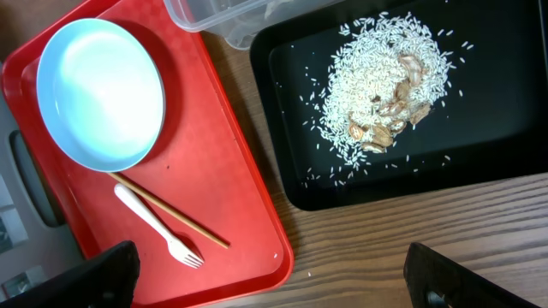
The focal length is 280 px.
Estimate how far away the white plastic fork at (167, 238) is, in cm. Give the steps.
Real span ≈ 15.4 cm
Edges: (114, 187), (197, 267)
Apparent span = √((197 - 114)² + (267 - 187)²) = 115 px
Distance from the camera = focal length × real span / apparent span = 280 × 15.4 / 115 = 37.5 cm
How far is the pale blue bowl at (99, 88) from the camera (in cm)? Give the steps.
Real span ≈ 18.3 cm
Edges: (65, 25), (134, 164)
Apparent span = √((134 - 65)² + (164 - 25)²) = 155 px
Distance from the camera = focal length × real span / apparent span = 280 × 18.3 / 155 = 33.1 cm
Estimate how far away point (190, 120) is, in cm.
33.7
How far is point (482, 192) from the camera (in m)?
0.279
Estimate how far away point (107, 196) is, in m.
0.387
